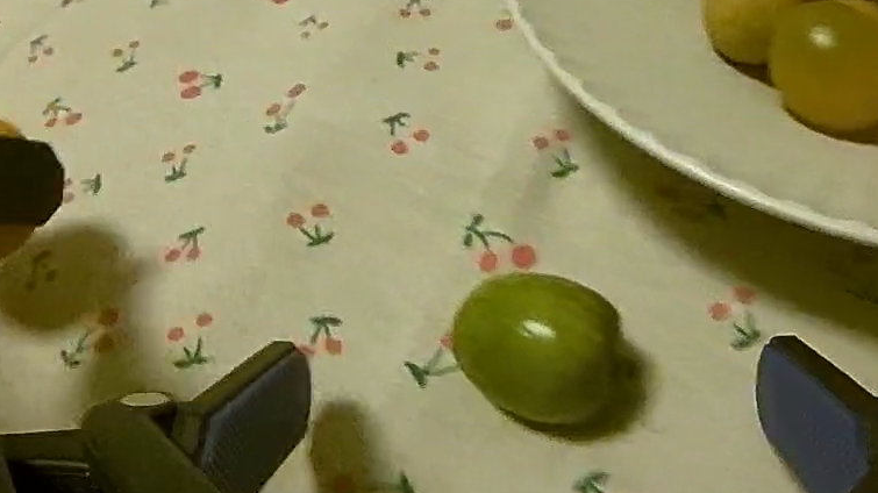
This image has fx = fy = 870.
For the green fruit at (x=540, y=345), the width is 3 cm.
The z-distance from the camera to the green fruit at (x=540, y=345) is 15 cm.
